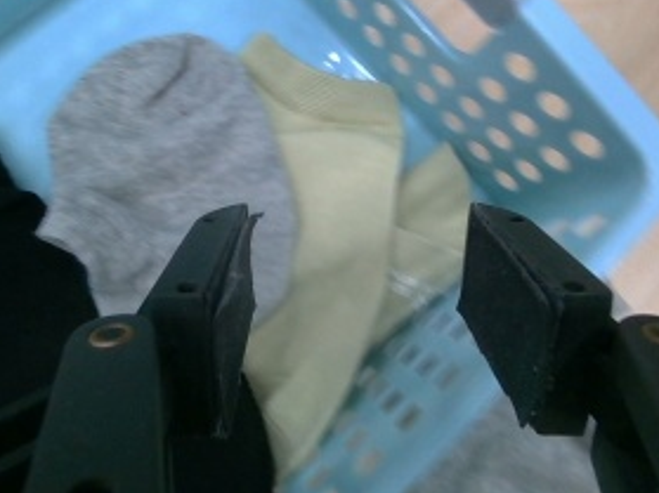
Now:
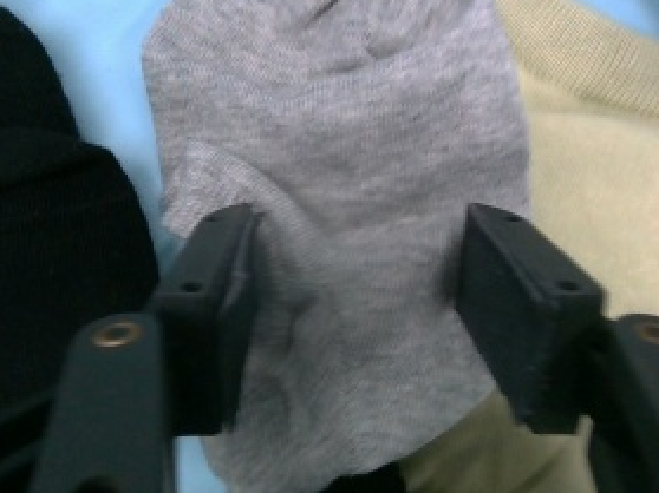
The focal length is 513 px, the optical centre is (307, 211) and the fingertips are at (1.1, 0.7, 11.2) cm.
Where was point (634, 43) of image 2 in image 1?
[346, 84]
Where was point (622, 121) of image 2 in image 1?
[344, 130]
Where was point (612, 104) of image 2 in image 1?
[340, 121]
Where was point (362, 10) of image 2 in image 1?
[178, 92]
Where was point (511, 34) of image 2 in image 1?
[272, 88]
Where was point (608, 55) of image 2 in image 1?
[332, 93]
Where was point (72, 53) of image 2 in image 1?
[5, 138]
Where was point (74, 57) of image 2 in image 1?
[7, 140]
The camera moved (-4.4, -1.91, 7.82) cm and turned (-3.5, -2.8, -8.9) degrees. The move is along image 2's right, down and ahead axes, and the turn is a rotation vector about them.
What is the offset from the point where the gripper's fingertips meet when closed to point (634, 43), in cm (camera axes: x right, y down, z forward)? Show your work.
Same point in image 1: (346, 84)
Lens distortion: small
Without the rotation = (346, 84) rotated by (3.5, 2.8, 8.9) degrees = (394, 59)
Disparity in x = 394 - 634 = -240 px
Pixels from centre = 394 - 307 = 87 px
Depth = (focal length * move right - pixels from centre * move ahead) / disparity = (513 * (-4.4) - 87 * 7.82) / (-240) = (-2257.2 - 680.34) / (-240) = -2937.54 / (-240) = 12.2 cm
Right of the camera = (x - centre x) * depth / focal length = (634 - 307) * 12.2 / 513 = 7.8 cm
Down from the camera = (y - centre y) * depth / focal length = (43 - 211) * 12.2 / 513 = -4.0 cm
Offset = (right, down, depth) - fingertips = (7.8, -4.0, 12.2) - (1.1, 0.7, 11.2) = (6.7, -4.7, 1.0) cm
Would the fingertips close on that exact spot? no
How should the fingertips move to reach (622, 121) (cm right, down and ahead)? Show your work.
Same point in image 1: (344, 130)
Lens distortion: small
Without the rotation = (344, 130) rotated by (3.5, 2.8, 8.9) degrees = (385, 106)
Disparity in x = 385 - 622 = -237 px
Pixels from centre = 385 - 307 = 78 px
Depth = (focal length * move right - pixels from centre * move ahead) / disparity = (513 * (-4.4) - 78 * 7.82) / (-237) = (-2257.2 - 609.96) / (-237) = -2867.16 / (-237) = 12.1 cm
Right of the camera = (x - centre x) * depth / focal length = (622 - 307) * 12.1 / 513 = 7.4 cm
Down from the camera = (y - centre y) * depth / focal length = (121 - 211) * 12.1 / 513 = -2.1 cm
Offset = (right, down, depth) - fingertips = (7.4, -2.1, 12.1) - (1.1, 0.7, 11.2) = (6.3, -2.8, 0.9) cm
Would the fingertips close on that exact spot? no
